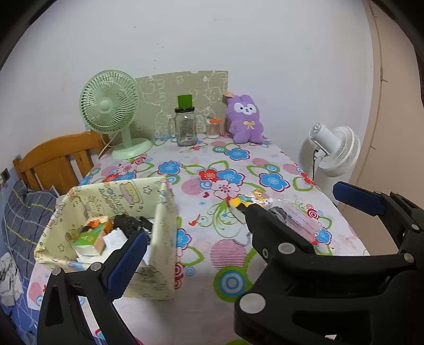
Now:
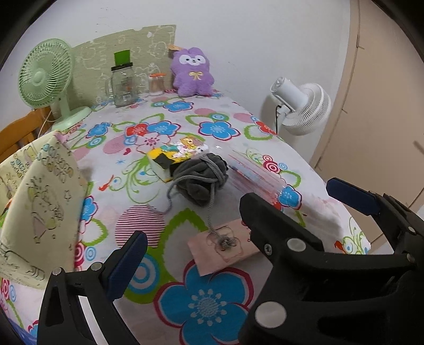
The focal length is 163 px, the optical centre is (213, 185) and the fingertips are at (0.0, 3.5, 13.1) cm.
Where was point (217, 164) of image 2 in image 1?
[282, 215]
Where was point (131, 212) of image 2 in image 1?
[221, 243]
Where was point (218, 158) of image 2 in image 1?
[281, 210]
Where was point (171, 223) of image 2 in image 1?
[251, 252]
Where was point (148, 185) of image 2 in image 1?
[231, 225]
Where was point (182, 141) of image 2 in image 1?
[253, 194]
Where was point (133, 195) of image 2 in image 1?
[220, 232]
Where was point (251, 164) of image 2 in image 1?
[299, 212]
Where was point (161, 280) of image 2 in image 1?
[246, 287]
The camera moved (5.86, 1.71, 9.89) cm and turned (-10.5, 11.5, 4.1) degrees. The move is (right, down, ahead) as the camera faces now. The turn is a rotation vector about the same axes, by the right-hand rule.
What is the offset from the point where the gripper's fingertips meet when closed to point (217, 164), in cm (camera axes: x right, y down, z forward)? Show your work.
In image 1: (282, 215)
Lens distortion: too large to triangulate
Depth by eye ≈ 17.9 cm
Right of the camera = (x - centre x) * depth / focal length = (217 - 213) * 17.9 / 163 = 0.4 cm
Down from the camera = (y - centre y) * depth / focal length = (164 - 185) * 17.9 / 163 = -2.3 cm
From the fingertips = (right, down, depth) - fingertips = (0.4, -2.3, 17.9) - (0.0, 3.5, 13.1) = (0.4, -5.8, 4.8) cm
If I closed now, would that point be between the fingertips? no
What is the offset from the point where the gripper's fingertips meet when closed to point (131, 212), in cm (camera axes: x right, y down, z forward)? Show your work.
In image 1: (221, 243)
Lens distortion: too large to triangulate
Depth by eye ≈ 16.7 cm
Right of the camera ≈ -9.3 cm
Down from the camera ≈ 3.1 cm
From the fingertips = (right, down, depth) - fingertips = (-9.3, 3.1, 16.7) - (0.0, 3.5, 13.1) = (-9.3, -0.4, 3.6) cm
If I closed now, would that point be between the fingertips? no
